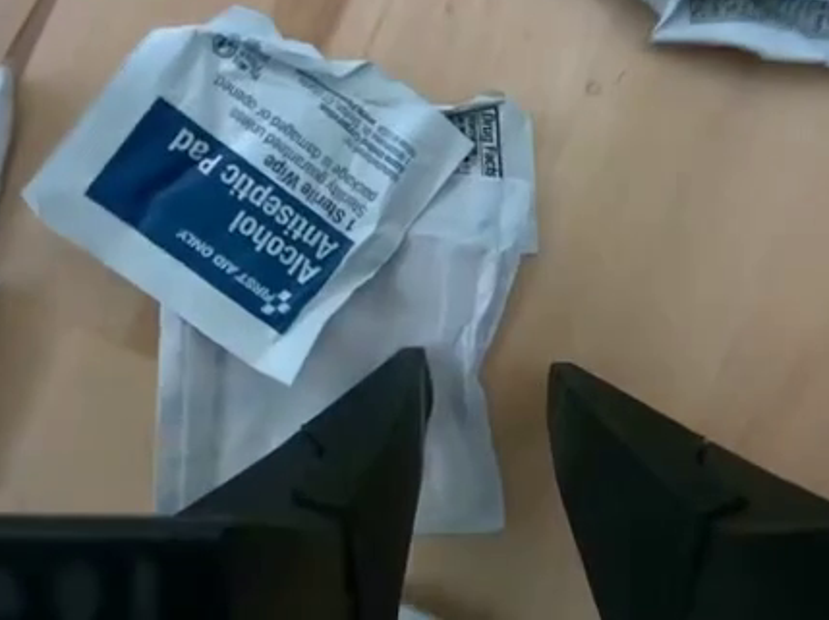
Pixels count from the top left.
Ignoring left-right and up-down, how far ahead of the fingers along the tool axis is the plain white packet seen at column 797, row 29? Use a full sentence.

The forward offset of the plain white packet seen at column 797, row 29 from the gripper's fingertips along the gripper's pointing direction is 19 millimeters.

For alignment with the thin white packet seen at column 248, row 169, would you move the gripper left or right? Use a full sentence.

Compared with the jaws, the thin white packet seen at column 248, row 169 is off to the left.

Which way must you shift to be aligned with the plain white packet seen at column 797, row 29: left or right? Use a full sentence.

To bring the tool in line with the plain white packet seen at column 797, row 29, nudge it right.

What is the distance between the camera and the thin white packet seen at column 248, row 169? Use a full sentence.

Looking through the camera, the thin white packet seen at column 248, row 169 is about 99 millimeters away.

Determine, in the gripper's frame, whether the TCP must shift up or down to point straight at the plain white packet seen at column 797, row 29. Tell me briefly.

Shift up.

